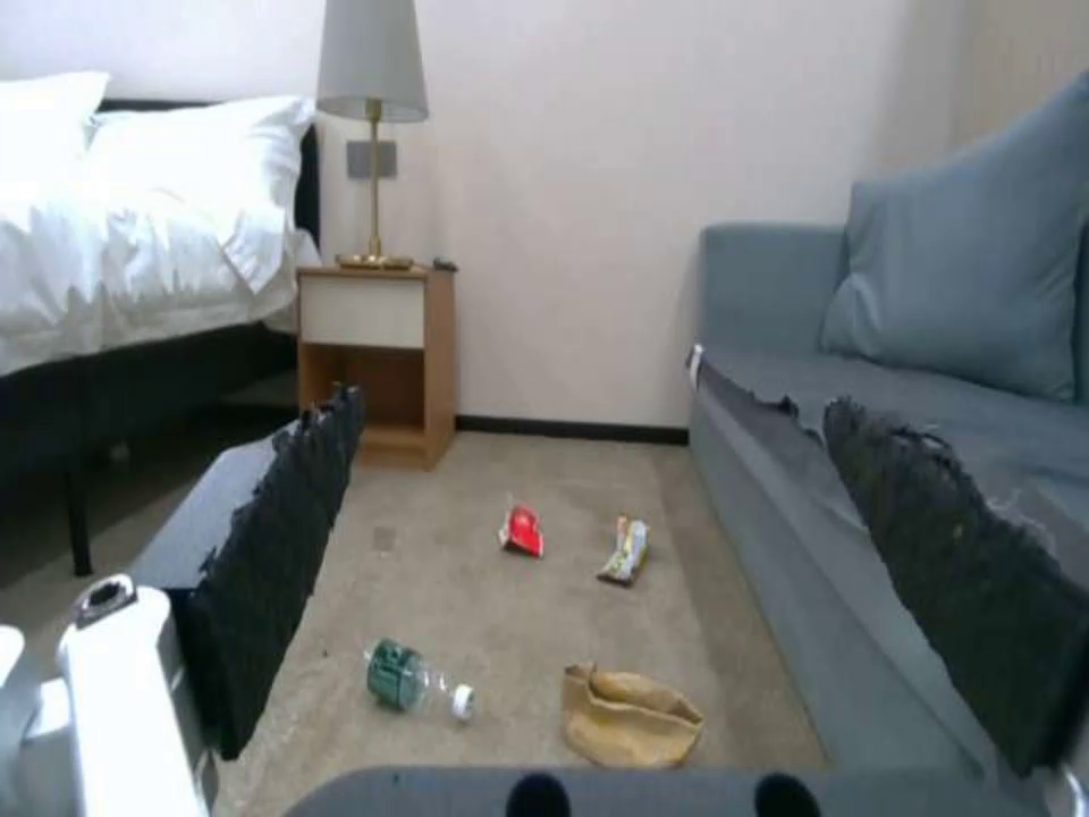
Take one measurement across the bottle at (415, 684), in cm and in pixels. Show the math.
True size ~ 16.5 cm
Edges: (364, 659), (472, 713)
Apparent size = sqrt((472 - 364)**2 + (713 - 659)**2) = 121 px
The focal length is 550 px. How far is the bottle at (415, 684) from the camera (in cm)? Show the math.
Distance from the camera = focal length * true size / apparent size = 550 * 16.5 / 121 = 75.0 cm
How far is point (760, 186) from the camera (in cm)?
183.6
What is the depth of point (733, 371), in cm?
129.7
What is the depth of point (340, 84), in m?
1.528
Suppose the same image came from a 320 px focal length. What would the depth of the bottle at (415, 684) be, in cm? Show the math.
Distance from the camera = focal length * true size / apparent size = 320 * 16.5 / 121 = 43.6 cm
